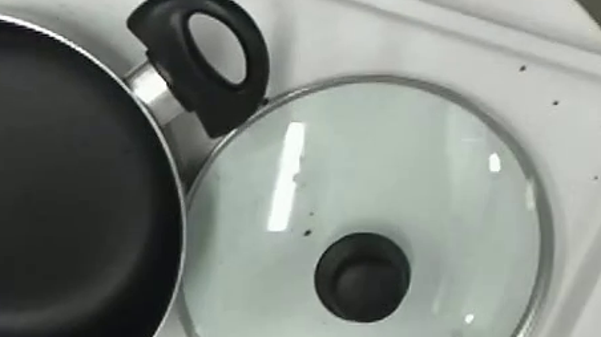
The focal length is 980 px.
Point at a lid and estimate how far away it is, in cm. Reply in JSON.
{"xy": [367, 208], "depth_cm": 64.6}
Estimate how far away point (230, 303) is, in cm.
68.1
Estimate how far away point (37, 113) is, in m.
0.643
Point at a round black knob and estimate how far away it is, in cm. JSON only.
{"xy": [360, 264], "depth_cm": 62.3}
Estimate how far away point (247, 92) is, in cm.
51.2
